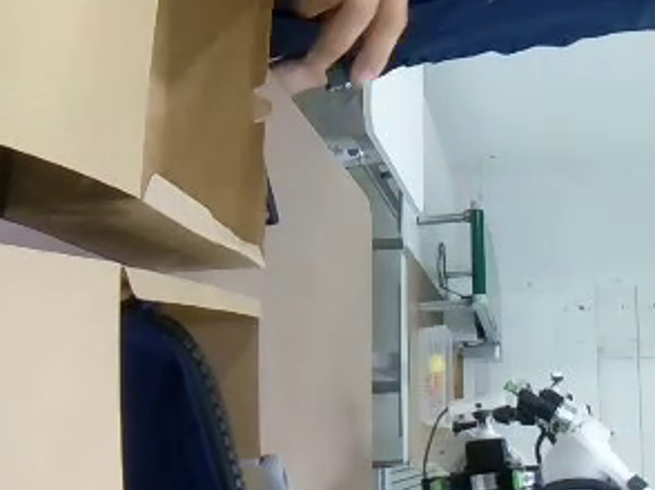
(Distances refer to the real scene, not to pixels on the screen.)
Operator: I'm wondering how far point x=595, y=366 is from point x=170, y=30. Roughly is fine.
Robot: About 3313 millimeters.
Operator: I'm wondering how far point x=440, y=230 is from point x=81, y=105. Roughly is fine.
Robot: About 2236 millimeters.
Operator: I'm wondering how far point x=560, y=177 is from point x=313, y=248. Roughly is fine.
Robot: About 3124 millimeters.
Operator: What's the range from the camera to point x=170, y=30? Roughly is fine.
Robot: That's 595 millimeters.
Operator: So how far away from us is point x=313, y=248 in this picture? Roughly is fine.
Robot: Estimated at 951 millimeters.
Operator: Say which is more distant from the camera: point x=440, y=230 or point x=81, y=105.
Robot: That's point x=440, y=230.
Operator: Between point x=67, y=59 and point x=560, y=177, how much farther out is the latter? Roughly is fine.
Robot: Roughly 3502 millimeters.
